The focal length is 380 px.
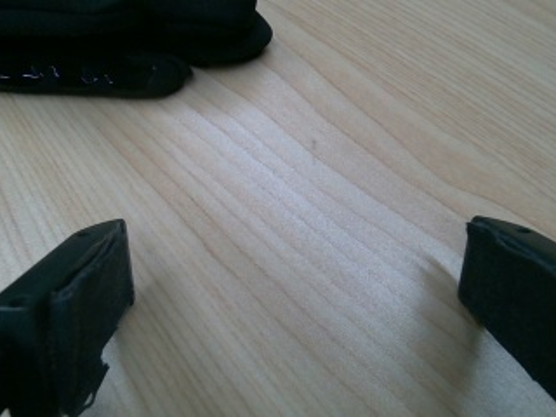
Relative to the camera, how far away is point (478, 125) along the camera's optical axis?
0.429 ft

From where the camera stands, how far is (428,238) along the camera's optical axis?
0.110 meters

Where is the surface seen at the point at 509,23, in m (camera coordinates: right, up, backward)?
(0.094, 0.076, -0.157)

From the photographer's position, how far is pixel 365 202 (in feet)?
0.376

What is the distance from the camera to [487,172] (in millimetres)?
122

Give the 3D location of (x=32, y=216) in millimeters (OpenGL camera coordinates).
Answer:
(-72, -2, -107)

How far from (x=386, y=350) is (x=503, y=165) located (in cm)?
7.2

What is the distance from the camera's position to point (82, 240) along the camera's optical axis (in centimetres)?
7.2

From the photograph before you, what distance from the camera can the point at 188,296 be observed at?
3.89 inches

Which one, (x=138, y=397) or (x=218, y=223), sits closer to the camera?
(x=138, y=397)

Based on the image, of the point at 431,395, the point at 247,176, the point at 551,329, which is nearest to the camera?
the point at 551,329

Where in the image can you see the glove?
(66, 44)

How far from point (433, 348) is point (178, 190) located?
0.082 meters

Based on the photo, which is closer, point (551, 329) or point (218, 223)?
point (551, 329)

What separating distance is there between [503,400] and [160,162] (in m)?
0.112

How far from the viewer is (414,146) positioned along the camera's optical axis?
12.5 cm

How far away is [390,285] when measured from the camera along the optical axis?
103 millimetres

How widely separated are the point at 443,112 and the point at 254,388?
10.8 centimetres
